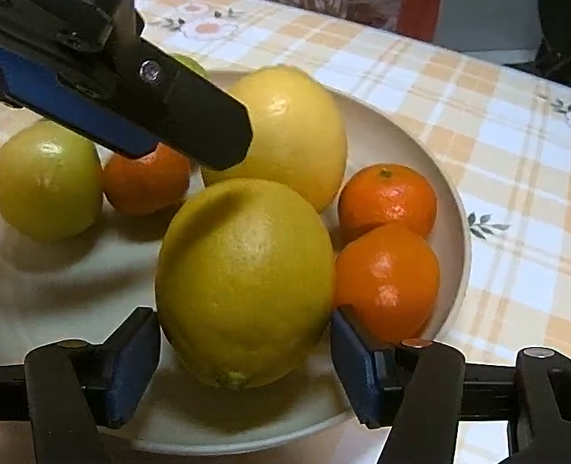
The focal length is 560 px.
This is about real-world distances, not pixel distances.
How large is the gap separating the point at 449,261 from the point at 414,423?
0.412 ft

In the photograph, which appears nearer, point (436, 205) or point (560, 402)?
point (560, 402)

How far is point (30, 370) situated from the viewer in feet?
0.284

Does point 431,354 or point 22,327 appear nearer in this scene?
point 431,354

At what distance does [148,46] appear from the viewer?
0.356 feet

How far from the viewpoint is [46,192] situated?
0.189 meters

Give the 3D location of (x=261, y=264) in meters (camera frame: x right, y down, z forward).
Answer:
(-0.006, 0.008, 0.130)

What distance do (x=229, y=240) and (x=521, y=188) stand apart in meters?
0.184

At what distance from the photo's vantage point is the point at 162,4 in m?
0.394

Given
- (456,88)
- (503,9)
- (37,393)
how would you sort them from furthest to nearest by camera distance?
(503,9)
(456,88)
(37,393)

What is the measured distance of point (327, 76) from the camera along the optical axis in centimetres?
32.7

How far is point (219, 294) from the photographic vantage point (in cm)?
12.9

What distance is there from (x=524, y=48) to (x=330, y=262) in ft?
4.998

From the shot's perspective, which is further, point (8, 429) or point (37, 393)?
point (8, 429)

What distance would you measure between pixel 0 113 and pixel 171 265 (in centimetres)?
21.2

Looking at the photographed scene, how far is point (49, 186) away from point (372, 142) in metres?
0.140

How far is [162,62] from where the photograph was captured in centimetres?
11.2

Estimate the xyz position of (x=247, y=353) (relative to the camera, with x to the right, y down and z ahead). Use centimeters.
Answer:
(-0.9, 2.9, 13.1)

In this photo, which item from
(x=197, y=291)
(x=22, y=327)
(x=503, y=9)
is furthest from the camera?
(x=503, y=9)

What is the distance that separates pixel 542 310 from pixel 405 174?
7.9 centimetres

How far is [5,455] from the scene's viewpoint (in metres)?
0.151

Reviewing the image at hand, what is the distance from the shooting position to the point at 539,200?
9.98 inches

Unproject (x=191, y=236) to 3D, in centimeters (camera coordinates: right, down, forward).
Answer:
(-2.3, 0.1, 13.6)
